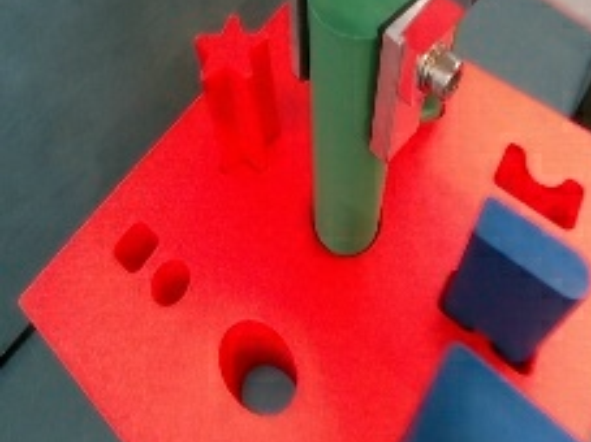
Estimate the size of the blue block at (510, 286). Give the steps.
True size ≈ 4.6 cm
Edges: (481, 330), (546, 233)
Size in the image = sqrt((546 - 481)^2 + (330 - 233)^2) = 117 px
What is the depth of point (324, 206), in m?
0.180
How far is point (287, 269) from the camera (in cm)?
19.5
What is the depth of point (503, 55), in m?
0.328
